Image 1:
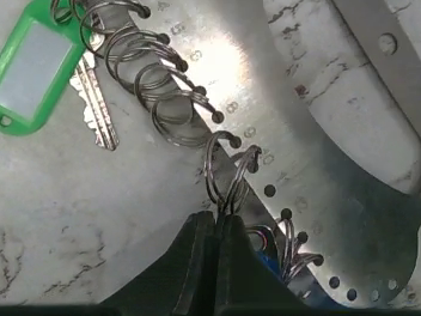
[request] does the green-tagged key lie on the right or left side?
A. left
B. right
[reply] A. left
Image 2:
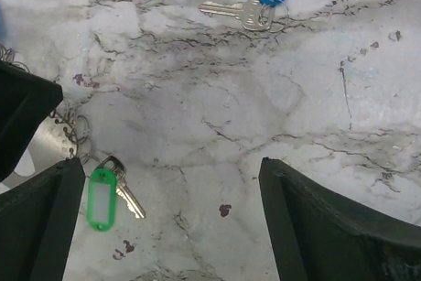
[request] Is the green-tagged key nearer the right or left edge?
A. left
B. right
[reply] A. left
